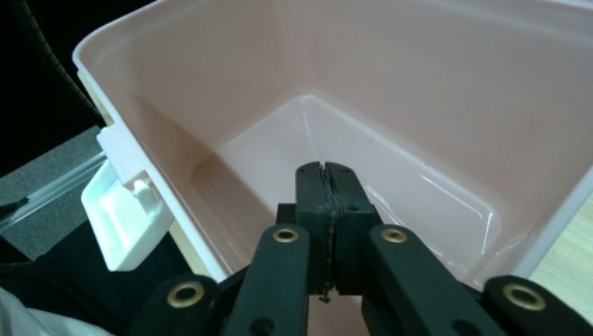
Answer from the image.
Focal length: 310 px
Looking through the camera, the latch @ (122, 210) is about 12.0 centimeters away.
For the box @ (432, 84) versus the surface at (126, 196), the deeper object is the box @ (432, 84).
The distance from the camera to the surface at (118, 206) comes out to 12.3 centimeters.
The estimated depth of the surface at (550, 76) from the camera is 12.6 centimeters.
